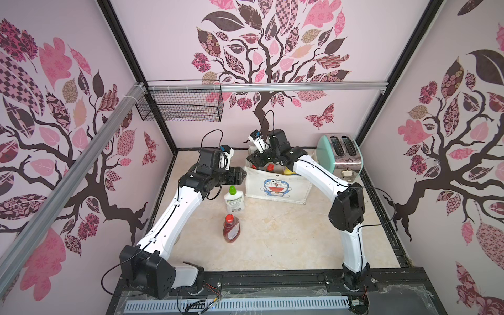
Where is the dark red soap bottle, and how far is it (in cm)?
(231, 229), 77.4 cm
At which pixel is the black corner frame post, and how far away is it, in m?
(142, 79), 0.889 m
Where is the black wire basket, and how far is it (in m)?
(203, 98), 0.959 m
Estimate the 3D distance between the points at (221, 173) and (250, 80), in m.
0.542
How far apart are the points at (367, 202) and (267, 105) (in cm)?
73.1
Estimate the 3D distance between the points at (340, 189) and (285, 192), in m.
0.393
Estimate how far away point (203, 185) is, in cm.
53.9
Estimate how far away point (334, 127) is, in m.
1.187
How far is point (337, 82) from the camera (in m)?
0.957
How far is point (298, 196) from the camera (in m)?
0.947
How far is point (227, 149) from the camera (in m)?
0.705
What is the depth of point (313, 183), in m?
0.611
